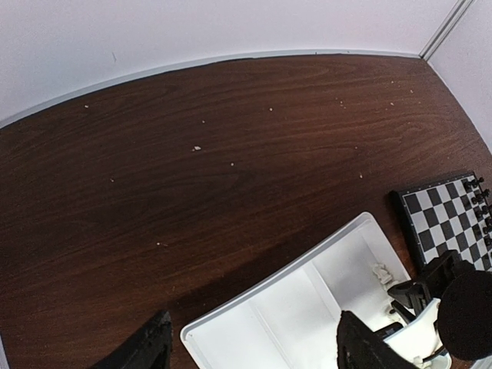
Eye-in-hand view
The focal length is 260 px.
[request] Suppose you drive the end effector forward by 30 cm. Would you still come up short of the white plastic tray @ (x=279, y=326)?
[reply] No.
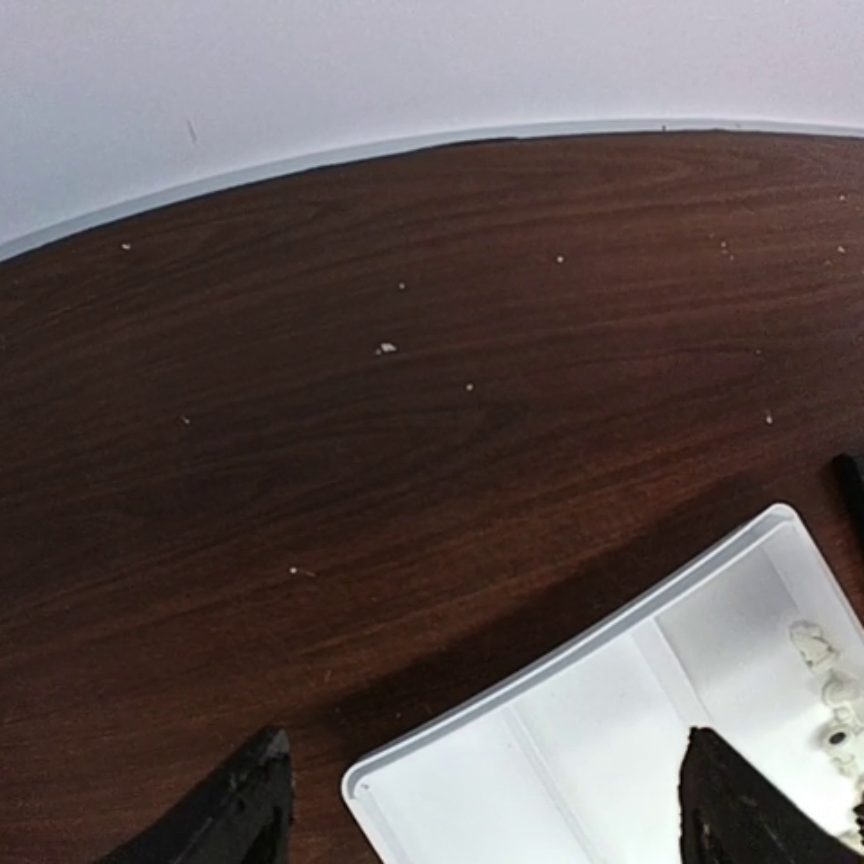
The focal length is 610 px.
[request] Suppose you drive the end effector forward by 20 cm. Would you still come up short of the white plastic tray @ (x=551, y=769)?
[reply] No.
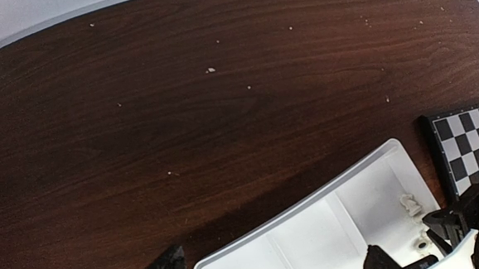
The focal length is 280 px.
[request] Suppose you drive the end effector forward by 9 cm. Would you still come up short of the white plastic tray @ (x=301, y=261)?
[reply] Yes.
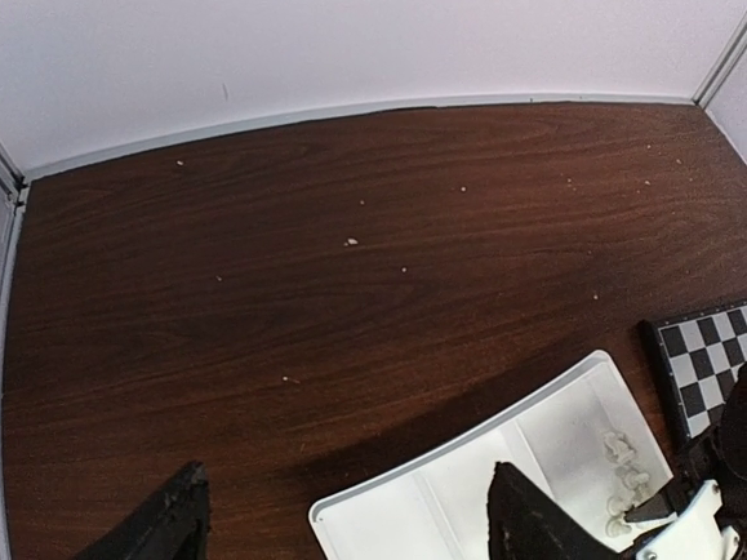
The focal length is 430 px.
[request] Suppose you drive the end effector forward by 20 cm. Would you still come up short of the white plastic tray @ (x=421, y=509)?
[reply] No.
